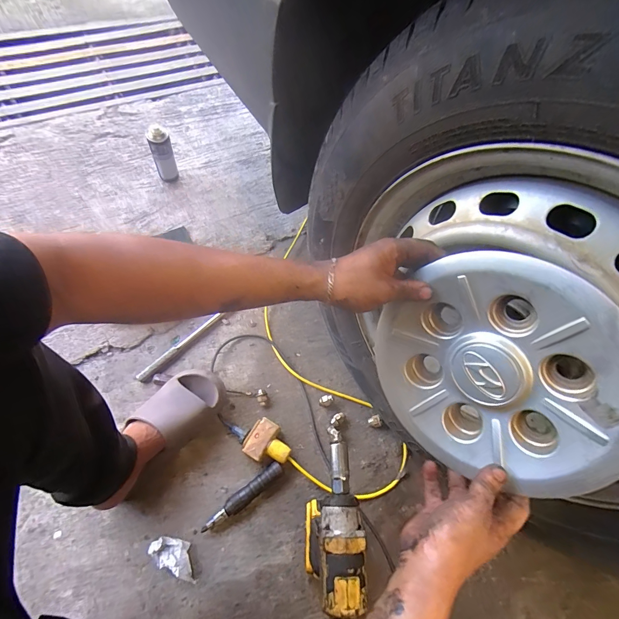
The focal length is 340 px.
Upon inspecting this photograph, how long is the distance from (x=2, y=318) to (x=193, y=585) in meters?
0.589

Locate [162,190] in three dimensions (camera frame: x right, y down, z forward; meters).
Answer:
(-0.405, -0.329, 0.929)

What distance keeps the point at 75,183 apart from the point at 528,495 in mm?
1121

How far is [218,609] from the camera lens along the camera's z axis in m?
0.573

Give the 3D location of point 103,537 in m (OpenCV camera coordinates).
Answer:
(-0.371, 0.411, 0.609)

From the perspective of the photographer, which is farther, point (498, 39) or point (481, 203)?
point (481, 203)

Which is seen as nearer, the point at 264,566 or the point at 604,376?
the point at 604,376

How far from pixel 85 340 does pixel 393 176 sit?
74.6cm

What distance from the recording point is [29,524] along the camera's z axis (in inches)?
24.13

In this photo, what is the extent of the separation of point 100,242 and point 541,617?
88.8cm

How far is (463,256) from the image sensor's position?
336 mm

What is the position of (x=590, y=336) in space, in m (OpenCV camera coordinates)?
(0.235, 0.022, 0.282)

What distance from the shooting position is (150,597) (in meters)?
0.577

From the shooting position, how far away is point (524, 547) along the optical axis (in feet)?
2.043

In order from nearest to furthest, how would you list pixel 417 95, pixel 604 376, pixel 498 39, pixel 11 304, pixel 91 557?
pixel 11 304 → pixel 498 39 → pixel 604 376 → pixel 417 95 → pixel 91 557

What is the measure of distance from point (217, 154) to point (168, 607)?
1.074 meters

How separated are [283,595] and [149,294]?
1.931 feet

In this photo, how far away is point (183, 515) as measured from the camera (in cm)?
63.4

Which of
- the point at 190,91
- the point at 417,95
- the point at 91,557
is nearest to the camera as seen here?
the point at 417,95

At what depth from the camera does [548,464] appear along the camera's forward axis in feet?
1.076

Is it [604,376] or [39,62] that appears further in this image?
[39,62]

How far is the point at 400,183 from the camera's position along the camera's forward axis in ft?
1.299

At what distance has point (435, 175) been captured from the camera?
37.4 cm
